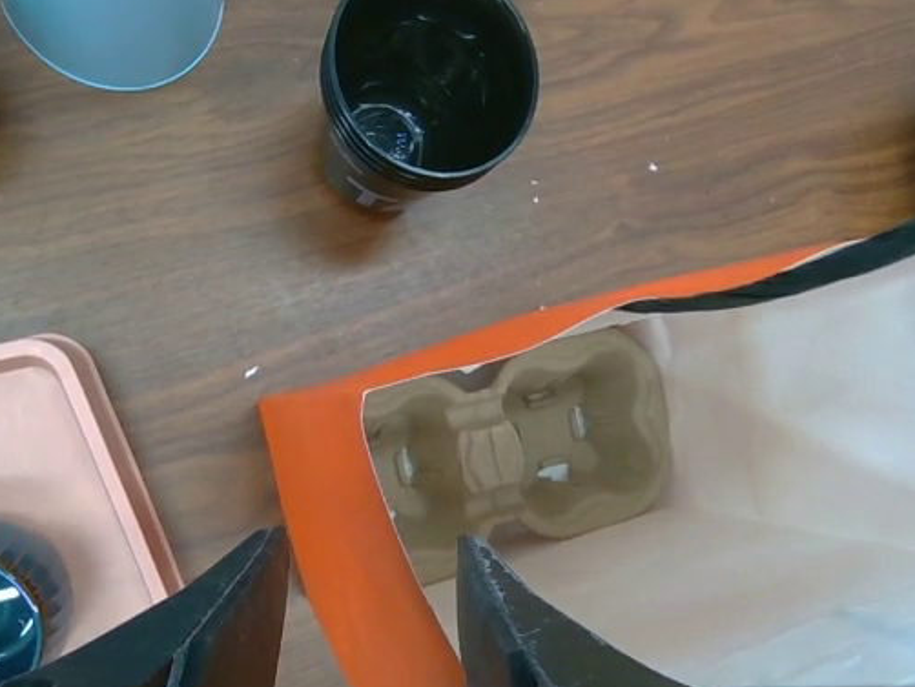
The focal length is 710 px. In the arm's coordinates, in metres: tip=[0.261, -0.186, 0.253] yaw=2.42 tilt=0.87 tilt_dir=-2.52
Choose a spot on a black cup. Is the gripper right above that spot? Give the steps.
Black cup: at (427, 66)
Spot straight below the gripper: (271, 475)
Gap right in the picture ≈ 0.067 m
Gap up in the picture ≈ 0.200 m
Picture right, in the arm's axes = (cos(yaw), sin(yaw)) = (cos(2.42), sin(2.42)) = (-0.751, 0.661)
Picture up, in the arm's axes = (-sin(yaw), cos(yaw)) = (-0.661, -0.751)
Move = gap right · picture right + gap up · picture up = 0.067 · (-0.751, 0.661) + 0.200 · (-0.661, -0.751) = (-0.183, -0.106) m
New position = tip + move = (0.261, -0.186) + (-0.183, -0.106) = (0.078, -0.292) m
Distance to move = √((-0.183)² + (-0.106)²) = 0.211 m
Lined up (within 0.02 m)? 0.211 ≥ 0.02, so no
